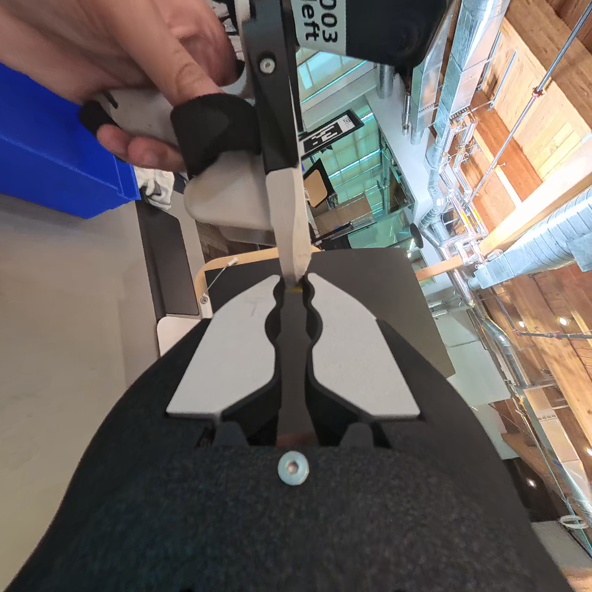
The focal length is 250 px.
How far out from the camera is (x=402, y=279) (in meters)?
0.53

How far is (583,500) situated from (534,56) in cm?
587.8

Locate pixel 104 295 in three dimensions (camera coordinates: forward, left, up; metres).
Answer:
(0.383, 0.295, 0.000)

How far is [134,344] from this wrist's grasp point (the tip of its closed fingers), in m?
0.37

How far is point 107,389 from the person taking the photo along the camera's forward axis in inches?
13.32

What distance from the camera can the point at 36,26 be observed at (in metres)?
0.11

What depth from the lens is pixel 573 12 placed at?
7.116ft

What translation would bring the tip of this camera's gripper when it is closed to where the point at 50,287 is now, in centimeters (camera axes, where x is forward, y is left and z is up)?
(17.8, 31.7, 0.1)

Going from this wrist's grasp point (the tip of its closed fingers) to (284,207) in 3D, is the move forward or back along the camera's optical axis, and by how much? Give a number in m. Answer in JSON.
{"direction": "back", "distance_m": 0.032}

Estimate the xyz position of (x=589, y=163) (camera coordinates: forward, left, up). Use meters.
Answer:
(1.943, -2.295, 1.038)

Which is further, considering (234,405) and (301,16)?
(301,16)

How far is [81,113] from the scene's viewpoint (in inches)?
5.30

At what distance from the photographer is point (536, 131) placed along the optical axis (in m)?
2.99

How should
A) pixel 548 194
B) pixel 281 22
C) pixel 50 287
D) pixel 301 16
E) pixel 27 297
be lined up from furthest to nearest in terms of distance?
pixel 548 194 > pixel 50 287 > pixel 27 297 > pixel 301 16 > pixel 281 22

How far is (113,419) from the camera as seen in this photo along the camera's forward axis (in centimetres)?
6.1

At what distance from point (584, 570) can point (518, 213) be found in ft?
16.75

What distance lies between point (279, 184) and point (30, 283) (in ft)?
1.23

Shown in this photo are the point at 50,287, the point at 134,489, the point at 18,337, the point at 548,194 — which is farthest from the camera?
the point at 548,194

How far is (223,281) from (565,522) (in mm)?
7603

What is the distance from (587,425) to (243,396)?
232.73 inches

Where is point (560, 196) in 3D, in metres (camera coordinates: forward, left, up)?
(2.323, -2.476, 0.930)

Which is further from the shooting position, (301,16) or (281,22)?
(301,16)

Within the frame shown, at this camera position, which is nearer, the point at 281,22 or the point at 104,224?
the point at 281,22

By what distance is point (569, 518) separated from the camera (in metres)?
4.44

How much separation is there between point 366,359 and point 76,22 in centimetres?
17.4

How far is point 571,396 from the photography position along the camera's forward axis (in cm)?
376.7

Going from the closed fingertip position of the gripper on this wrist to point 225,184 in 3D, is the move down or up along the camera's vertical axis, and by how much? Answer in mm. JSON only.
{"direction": "up", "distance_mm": 43}
